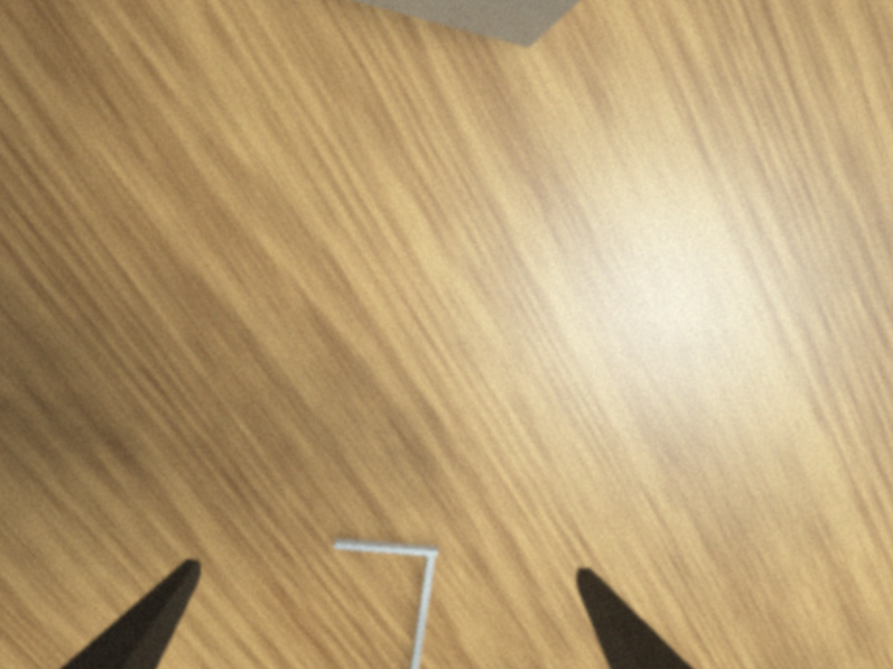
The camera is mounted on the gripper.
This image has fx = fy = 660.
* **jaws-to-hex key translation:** Right by 0.7 cm / down by 4.3 cm / forward by 4.1 cm.
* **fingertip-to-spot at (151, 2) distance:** 13.8 cm.
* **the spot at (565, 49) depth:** 15.5 cm.
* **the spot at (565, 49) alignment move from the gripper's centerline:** Right by 4.2 cm / up by 11.4 cm.
